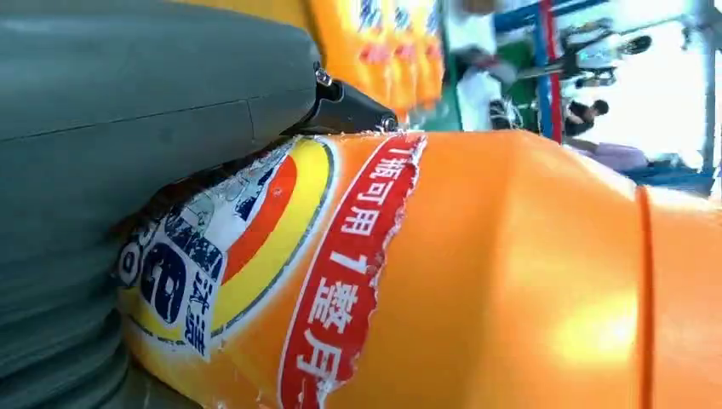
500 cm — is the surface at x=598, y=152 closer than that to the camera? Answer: Yep
